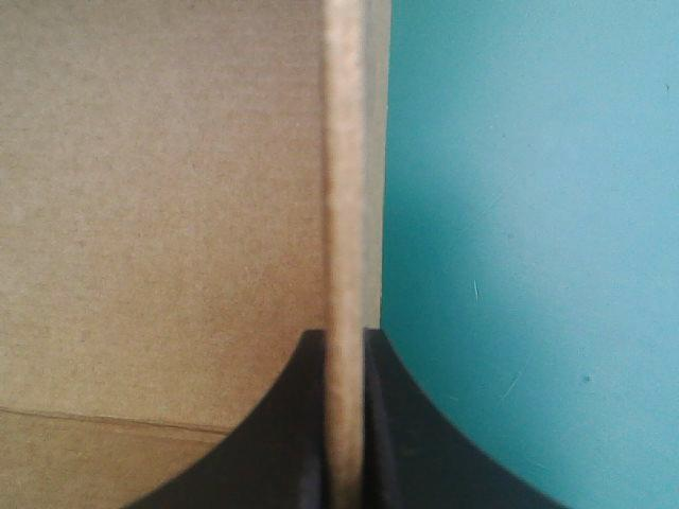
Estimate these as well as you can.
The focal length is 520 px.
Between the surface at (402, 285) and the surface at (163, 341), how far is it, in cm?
approx 18.0 centimeters
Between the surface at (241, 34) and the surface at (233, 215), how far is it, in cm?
approx 5.6 centimeters
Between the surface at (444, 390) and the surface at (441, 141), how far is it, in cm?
approx 15.4 centimeters
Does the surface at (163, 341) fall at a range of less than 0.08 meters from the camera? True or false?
False.
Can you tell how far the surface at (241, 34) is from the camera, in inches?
I'd say 6.3 inches.
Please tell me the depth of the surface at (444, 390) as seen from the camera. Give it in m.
Its depth is about 0.314 meters.
